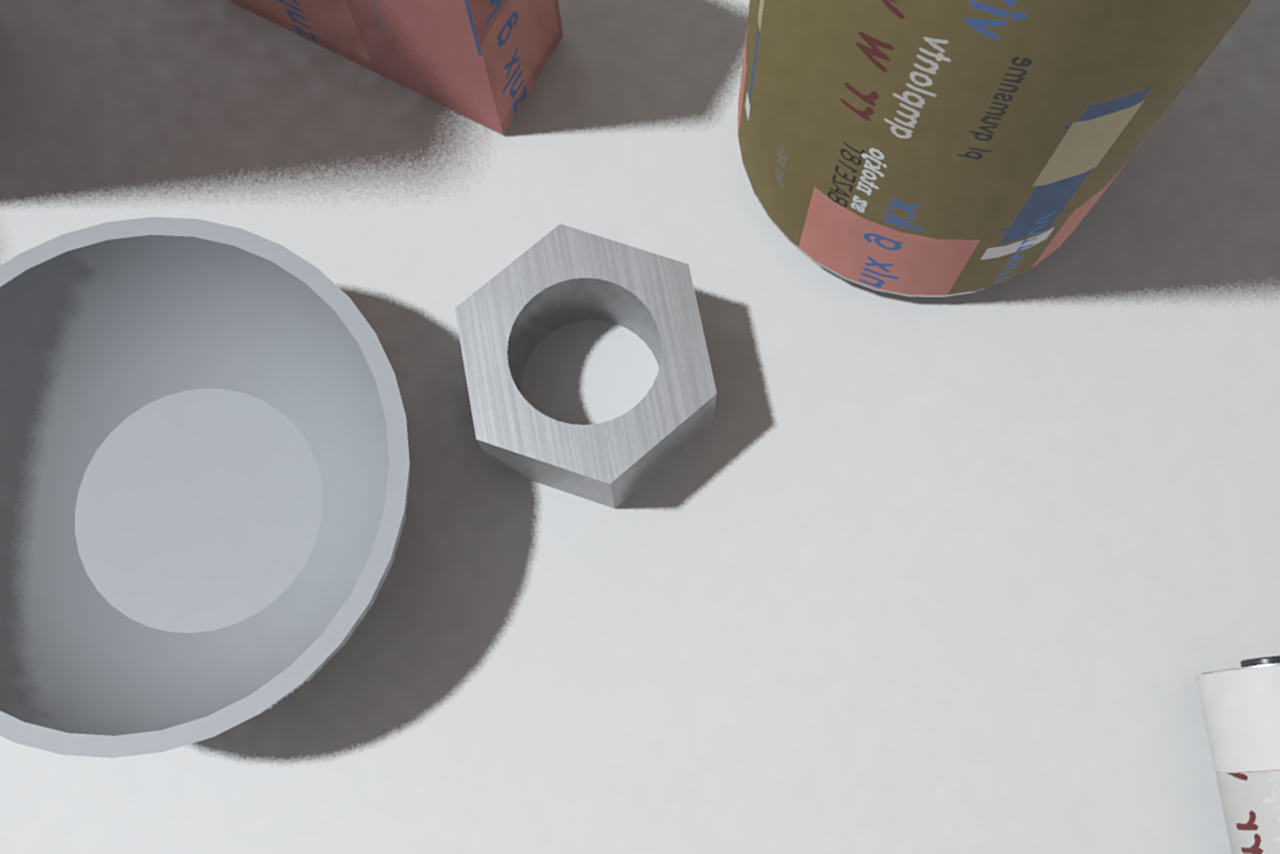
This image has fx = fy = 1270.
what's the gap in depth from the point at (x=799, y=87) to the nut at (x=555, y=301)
33 mm
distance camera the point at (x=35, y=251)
197 mm
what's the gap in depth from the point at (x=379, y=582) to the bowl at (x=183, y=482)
32 mm
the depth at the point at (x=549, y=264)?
206 mm
